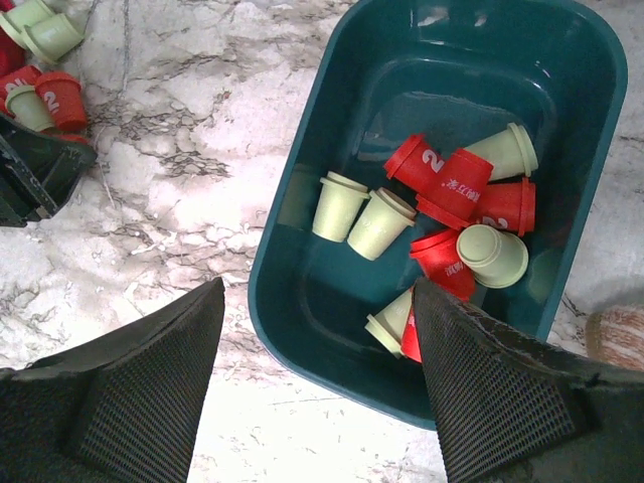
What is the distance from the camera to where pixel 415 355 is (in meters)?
0.23

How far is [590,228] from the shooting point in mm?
255

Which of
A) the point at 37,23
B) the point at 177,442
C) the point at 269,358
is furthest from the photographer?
the point at 37,23

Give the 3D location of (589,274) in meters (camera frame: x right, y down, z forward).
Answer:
(0.171, 0.020, 0.253)

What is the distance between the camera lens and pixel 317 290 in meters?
0.29

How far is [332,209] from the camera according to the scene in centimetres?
26.7

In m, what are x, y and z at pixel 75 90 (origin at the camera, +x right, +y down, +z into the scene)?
(-0.224, -0.139, 0.353)

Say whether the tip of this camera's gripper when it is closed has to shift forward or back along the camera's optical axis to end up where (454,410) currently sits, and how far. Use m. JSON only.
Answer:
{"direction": "back", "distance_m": 0.046}

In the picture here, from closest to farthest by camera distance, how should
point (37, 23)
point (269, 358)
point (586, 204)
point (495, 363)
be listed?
point (495, 363) → point (586, 204) → point (269, 358) → point (37, 23)

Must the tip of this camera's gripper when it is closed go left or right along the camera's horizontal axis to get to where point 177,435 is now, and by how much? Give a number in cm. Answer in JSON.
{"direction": "left", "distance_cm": 3.2}

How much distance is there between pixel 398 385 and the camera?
0.810 ft

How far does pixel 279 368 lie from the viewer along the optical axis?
300 mm

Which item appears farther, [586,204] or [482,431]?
[586,204]

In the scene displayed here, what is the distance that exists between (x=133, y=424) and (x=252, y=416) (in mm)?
244

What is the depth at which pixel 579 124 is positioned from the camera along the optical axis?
232 millimetres

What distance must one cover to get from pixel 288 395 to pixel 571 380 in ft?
0.87

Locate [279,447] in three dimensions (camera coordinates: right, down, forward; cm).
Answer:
(-3.4, 15.3, 29.4)

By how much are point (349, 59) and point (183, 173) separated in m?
0.17

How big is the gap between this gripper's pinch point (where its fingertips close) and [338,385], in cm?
9.6

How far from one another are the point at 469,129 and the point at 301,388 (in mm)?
223

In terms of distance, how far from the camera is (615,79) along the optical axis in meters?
0.20

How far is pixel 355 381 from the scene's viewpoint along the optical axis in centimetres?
23.2

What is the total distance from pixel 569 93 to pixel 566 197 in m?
0.08

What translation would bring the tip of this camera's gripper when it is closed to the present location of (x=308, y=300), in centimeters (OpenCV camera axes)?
(-0.6, 2.4, 14.3)

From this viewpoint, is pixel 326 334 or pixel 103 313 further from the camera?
pixel 103 313

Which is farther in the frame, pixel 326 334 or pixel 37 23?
pixel 37 23

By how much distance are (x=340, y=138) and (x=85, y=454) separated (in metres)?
0.26
